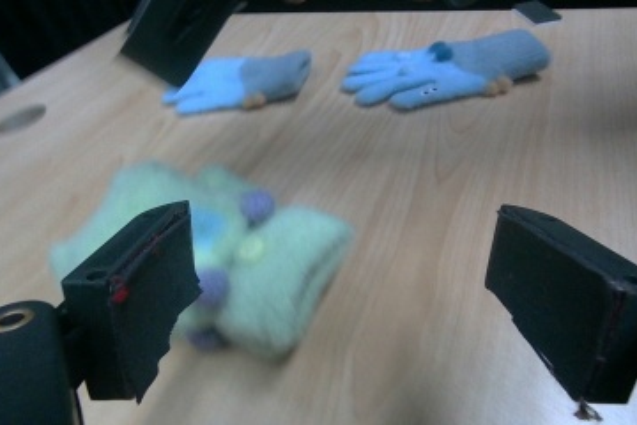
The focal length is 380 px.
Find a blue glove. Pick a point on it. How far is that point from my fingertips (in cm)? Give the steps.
Where the fingertips would meet: at (340, 234), depth ≈ 11.2 cm
Blue glove: at (420, 77), depth ≈ 26.8 cm
Ahead = object depth - fingertip depth = 26.8 - 11.2 = 15.6 cm
Right of the fingertips ≈ 7.1 cm
Down from the fingertips ≈ -10.1 cm
Straight-line distance = √(ahead² + right² + down²) = √(15.6² + 7.1² + (-10.1)²) = 19.9 cm
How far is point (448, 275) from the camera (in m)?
0.166
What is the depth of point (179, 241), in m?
0.090
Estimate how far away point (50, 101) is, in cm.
38.0
